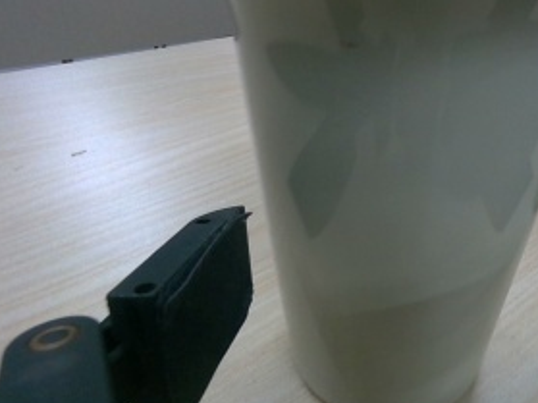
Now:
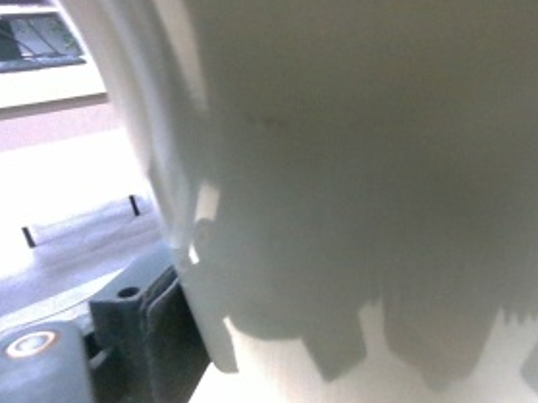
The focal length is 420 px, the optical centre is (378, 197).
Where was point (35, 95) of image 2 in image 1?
out of view
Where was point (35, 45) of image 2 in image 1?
out of view
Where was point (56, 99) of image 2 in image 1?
out of view
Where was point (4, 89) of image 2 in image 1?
out of view
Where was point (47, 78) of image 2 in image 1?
out of view
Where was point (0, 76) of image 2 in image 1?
out of view
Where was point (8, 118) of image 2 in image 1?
out of view
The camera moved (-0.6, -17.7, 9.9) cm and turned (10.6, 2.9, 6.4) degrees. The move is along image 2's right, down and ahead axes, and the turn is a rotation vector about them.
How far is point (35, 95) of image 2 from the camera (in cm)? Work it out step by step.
Match in image 1: out of view, so can't triangulate
Depth by eye ≈ 119.2 cm
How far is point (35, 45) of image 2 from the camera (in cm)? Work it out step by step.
Match in image 1: out of view, so can't triangulate
Depth by eye ≈ 159.8 cm
